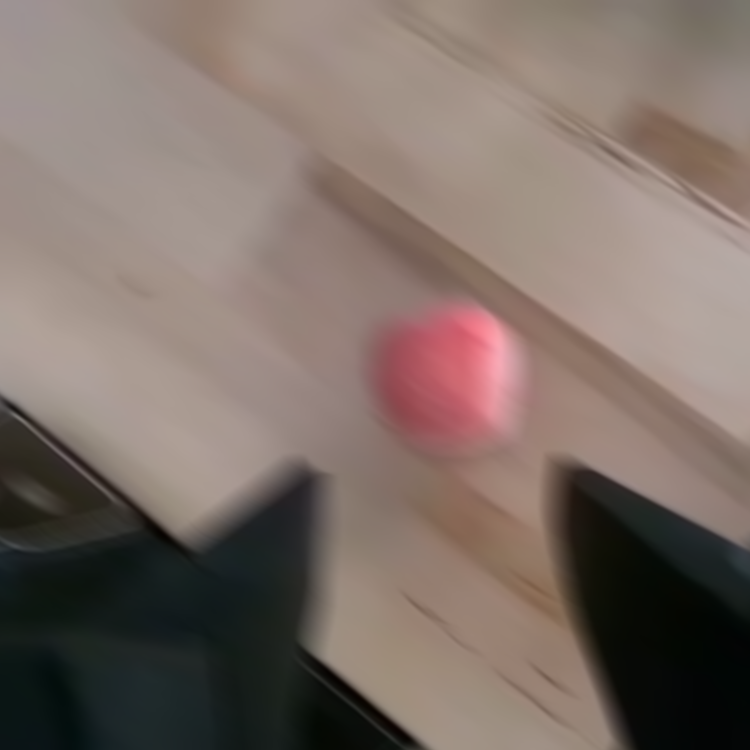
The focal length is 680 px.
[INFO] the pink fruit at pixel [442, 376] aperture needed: 0.03 m.
